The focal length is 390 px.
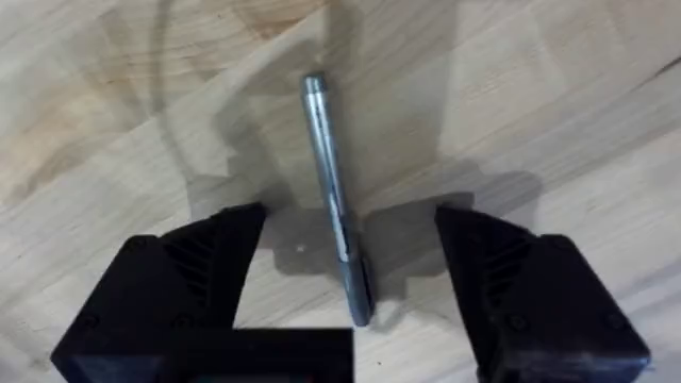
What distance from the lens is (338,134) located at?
0.619 feet

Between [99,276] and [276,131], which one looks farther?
[99,276]

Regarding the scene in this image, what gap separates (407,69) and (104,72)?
138 millimetres

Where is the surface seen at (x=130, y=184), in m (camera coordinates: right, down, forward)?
(-0.109, -0.001, 0.198)

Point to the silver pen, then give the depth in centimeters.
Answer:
(334, 192), 19.1 centimeters

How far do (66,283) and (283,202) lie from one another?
0.442ft

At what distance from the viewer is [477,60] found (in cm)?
17.7

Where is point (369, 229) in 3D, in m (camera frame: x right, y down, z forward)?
(0.013, 0.023, 0.209)

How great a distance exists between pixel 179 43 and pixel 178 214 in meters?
0.09

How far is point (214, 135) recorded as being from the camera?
0.19 meters

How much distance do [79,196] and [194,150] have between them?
0.220 feet

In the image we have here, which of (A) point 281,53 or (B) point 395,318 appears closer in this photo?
(A) point 281,53

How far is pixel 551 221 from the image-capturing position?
0.21 m

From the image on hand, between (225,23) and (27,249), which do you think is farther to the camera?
(27,249)

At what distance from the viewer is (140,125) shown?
186 mm

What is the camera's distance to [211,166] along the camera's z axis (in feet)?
0.64

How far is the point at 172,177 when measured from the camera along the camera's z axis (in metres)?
0.20

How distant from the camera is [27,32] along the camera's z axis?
0.17 metres
